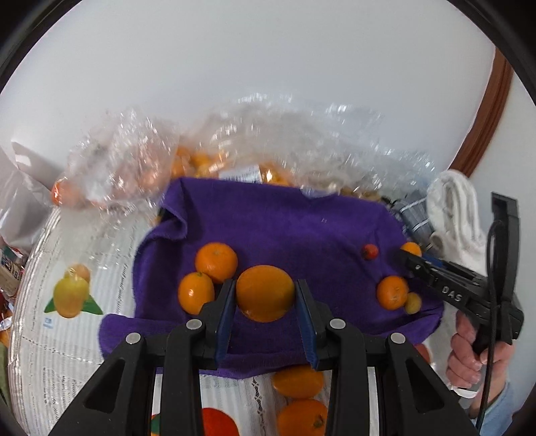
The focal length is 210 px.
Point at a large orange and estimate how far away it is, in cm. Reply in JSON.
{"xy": [265, 292], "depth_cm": 10.4}
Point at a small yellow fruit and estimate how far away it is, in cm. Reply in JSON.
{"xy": [413, 302], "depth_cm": 19.8}
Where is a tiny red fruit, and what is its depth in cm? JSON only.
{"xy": [369, 252], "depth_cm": 24.4}
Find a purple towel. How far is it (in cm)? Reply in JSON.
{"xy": [285, 228], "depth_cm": 26.2}
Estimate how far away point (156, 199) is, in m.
0.21
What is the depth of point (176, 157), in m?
0.24
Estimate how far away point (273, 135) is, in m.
0.28
